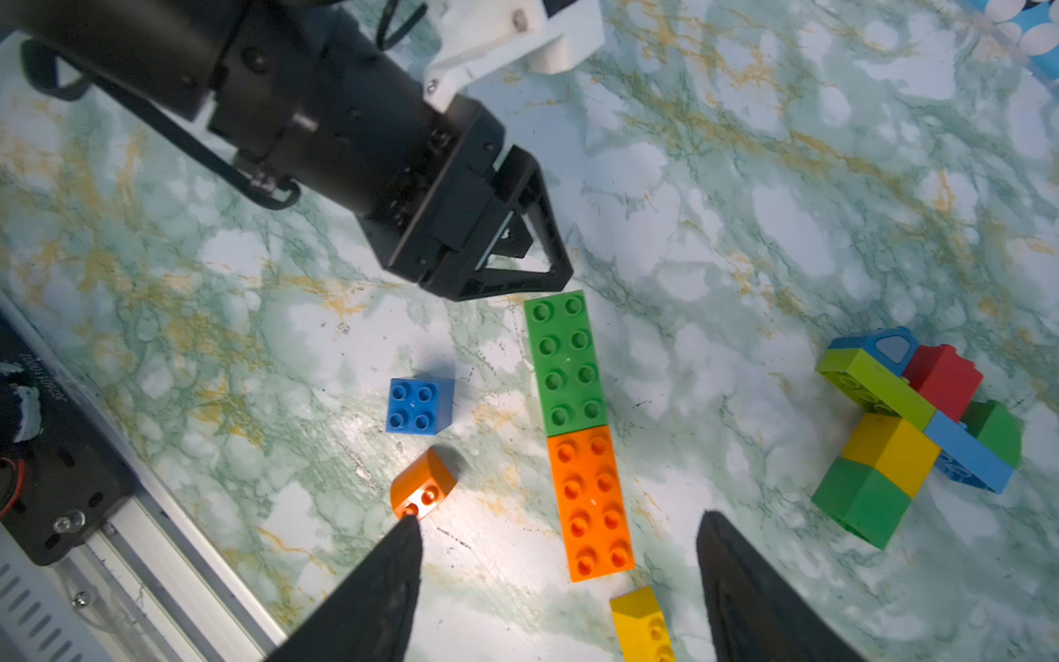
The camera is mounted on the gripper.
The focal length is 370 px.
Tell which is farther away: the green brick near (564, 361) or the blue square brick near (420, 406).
the blue square brick
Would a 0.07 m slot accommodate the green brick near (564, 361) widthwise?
yes
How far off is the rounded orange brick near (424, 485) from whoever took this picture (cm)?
24.0 cm
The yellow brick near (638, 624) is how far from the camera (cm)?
23.6 cm
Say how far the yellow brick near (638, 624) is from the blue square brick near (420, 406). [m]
0.191 m
